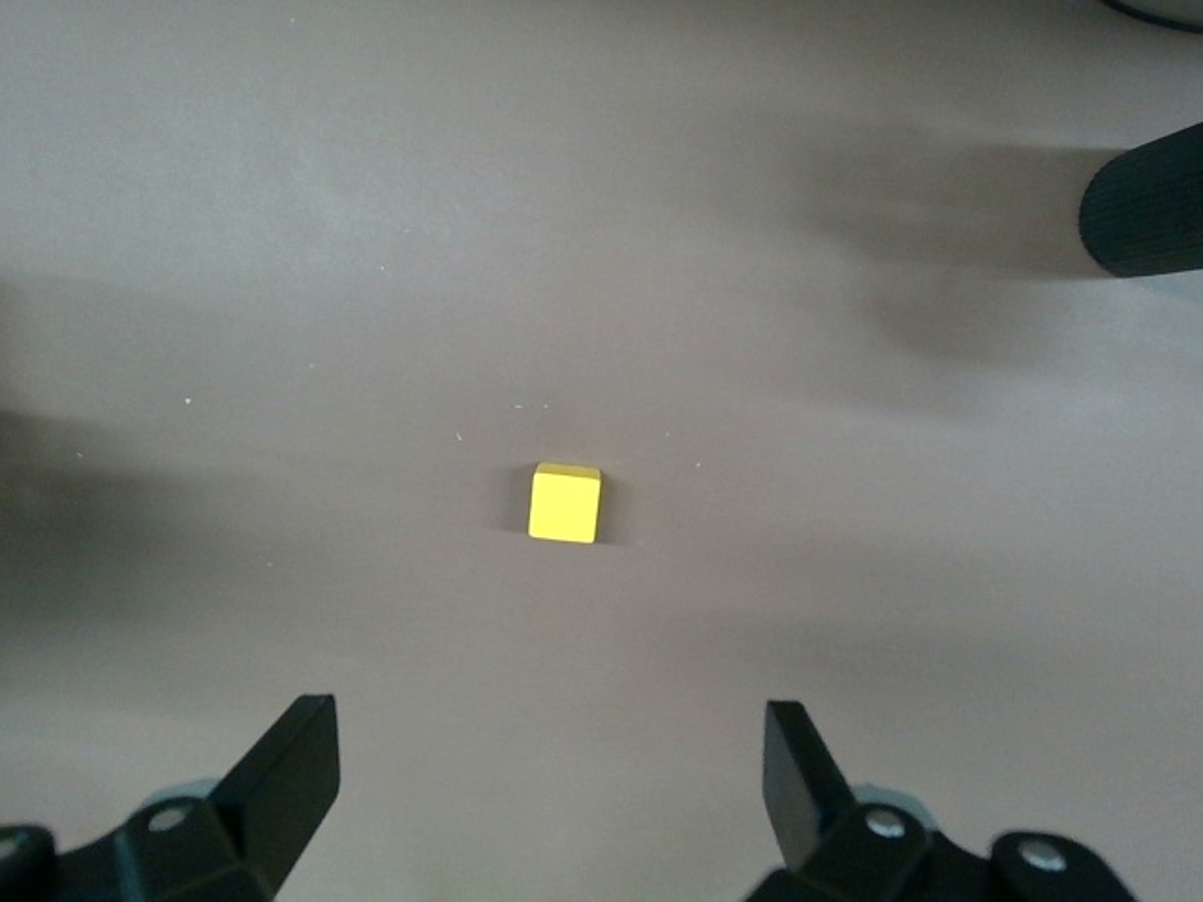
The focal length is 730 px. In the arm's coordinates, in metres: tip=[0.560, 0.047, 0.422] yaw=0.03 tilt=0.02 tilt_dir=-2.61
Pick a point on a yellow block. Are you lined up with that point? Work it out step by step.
Yellow block: at (566, 493)
Going straight down, the gripper lands at: (594, 466)
Offset right in the image ≈ -0.019 m
Offset up in the image ≈ -0.013 m
Image right, in the arm's axes = (cos(yaw), sin(yaw)) = (cos(0.03), sin(0.03)) = (1.000, 0.030)
Image up, in the arm's axes = (-sin(yaw), cos(yaw)) = (-0.030, 1.000)
Move = offset right * image right + offset up * image up = -0.019 * (1.000, 0.030) + (-0.013) * (-0.030, 1.000) = (-0.019, -0.014) m
New position = tip + move = (0.560, 0.047) + (-0.019, -0.014) = (0.541, 0.033) m
Length of the move = sqrt((-0.019)^2 + (-0.014)^2) = 0.024 m
Lined up (within 0.02 m)? 0.024 >= 0.02, so no
